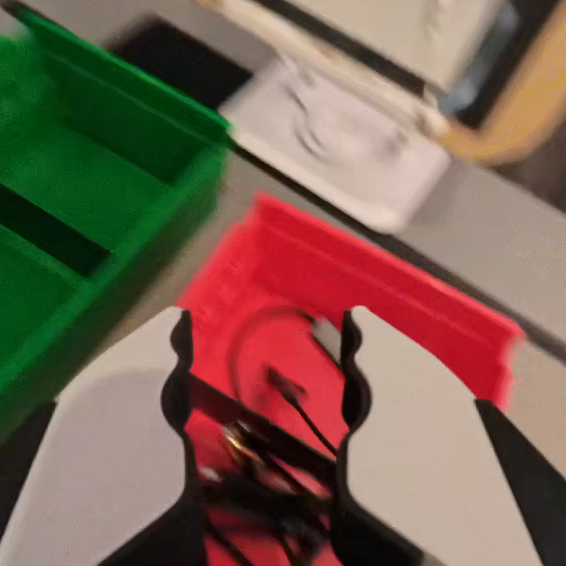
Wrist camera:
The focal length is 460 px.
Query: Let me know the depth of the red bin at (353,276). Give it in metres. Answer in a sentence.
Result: As far as I can tell, the red bin at (353,276) is 0.367 m from the camera.
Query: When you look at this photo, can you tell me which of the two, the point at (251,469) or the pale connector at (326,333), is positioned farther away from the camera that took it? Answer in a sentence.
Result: Of the point at (251,469) and the pale connector at (326,333), the one with the larger depth is the pale connector at (326,333).
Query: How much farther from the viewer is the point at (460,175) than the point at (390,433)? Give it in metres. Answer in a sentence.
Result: From the camera, the point at (460,175) is more distant than the point at (390,433) by 0.468 m.
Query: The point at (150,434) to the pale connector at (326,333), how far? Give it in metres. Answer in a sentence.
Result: From the point at (150,434) to the pale connector at (326,333) it is 0.337 m.
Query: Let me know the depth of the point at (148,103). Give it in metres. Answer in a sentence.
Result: The distance from the camera to the point at (148,103) is 0.422 m.
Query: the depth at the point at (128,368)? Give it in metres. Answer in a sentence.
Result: The point at (128,368) is at a depth of 0.099 m.
